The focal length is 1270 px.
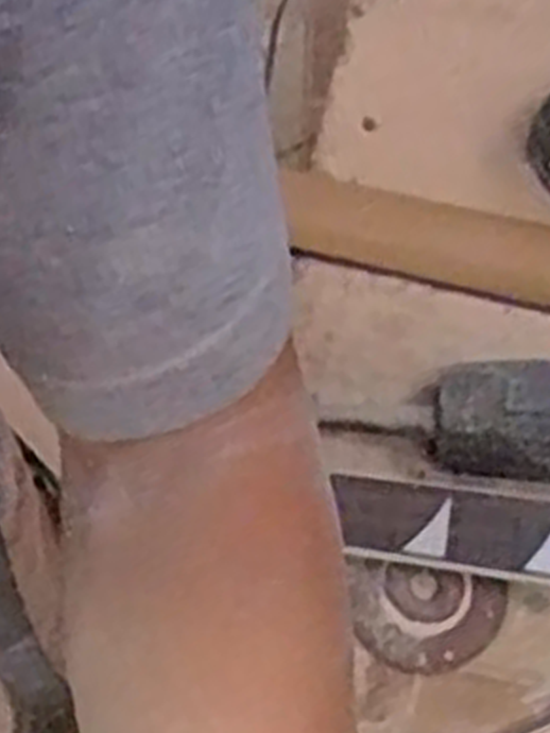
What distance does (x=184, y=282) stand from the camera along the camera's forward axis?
302 millimetres

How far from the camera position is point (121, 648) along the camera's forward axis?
31.9 cm

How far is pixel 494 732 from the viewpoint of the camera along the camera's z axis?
25.04 inches

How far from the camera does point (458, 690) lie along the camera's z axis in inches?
25.33

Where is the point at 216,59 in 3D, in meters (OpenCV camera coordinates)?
(-0.013, -0.065, 0.289)

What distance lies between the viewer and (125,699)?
1.031 feet

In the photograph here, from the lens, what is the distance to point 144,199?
28.9 centimetres

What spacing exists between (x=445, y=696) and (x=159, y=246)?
0.415m

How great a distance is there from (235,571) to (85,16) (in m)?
0.132

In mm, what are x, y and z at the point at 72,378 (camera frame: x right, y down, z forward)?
(-49, 3, 310)

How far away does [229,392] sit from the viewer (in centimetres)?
32.7

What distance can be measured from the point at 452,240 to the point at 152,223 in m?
0.469

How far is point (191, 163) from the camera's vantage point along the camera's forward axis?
294 mm

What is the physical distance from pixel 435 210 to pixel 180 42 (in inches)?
19.00

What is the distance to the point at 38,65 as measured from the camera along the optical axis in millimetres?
268

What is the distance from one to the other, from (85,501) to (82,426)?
0.090ft

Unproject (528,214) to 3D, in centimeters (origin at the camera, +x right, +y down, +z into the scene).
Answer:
(14.5, -8.5, 75.1)
